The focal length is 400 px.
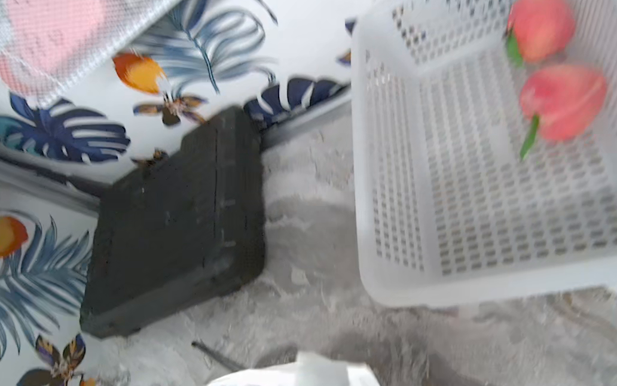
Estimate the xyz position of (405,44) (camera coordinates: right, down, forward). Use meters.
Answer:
(0.128, -0.180, 0.520)

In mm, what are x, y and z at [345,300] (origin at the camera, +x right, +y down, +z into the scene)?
(47, 124, 495)

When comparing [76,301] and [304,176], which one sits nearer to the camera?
[304,176]

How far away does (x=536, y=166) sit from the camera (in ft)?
1.355

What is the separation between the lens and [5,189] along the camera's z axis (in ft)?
2.587

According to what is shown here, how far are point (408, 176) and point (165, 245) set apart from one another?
38.5 centimetres

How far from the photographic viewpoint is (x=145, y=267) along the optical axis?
64.3cm

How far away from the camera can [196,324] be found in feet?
2.106

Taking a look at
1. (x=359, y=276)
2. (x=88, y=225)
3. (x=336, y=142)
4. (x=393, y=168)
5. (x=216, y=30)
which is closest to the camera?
(x=393, y=168)

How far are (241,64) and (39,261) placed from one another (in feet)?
1.783

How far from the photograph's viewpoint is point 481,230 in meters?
0.424

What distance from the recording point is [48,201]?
2.758 feet

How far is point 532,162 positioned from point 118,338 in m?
0.728

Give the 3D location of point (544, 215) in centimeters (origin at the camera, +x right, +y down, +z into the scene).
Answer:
(24.0, 2.2, 39.1)

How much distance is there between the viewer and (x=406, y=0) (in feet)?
1.566

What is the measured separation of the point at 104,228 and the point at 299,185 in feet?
1.303

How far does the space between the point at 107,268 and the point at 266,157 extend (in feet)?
1.060

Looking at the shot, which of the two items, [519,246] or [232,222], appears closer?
[519,246]

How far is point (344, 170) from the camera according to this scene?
0.572m

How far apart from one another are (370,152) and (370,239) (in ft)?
0.319

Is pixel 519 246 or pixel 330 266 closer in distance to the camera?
pixel 519 246

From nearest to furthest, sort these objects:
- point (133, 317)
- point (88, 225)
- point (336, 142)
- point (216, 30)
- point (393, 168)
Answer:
point (393, 168) → point (216, 30) → point (336, 142) → point (133, 317) → point (88, 225)

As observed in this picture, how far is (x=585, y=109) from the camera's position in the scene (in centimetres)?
36.6
